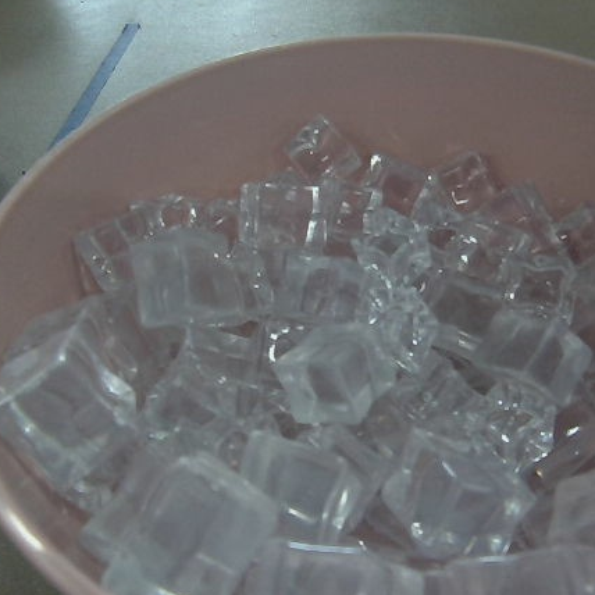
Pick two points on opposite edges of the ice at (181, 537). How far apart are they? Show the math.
Physical span ≈ 2.4 cm
Edges: (139, 513), (243, 573)
Span in the image = √((243 − 139)² + (573 − 513)²) = 120 px
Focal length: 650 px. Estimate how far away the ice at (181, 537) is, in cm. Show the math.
Depth = focal length × physical span ÷ span in the image = 650 × 2.4 ÷ 120 = 13.0 cm
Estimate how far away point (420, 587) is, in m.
0.122
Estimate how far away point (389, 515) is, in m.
0.151
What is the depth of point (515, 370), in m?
0.178
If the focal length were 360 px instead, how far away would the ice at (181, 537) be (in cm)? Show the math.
Depth = focal length × physical span ÷ span in the image = 360 × 2.4 ÷ 120 = 7.2 cm
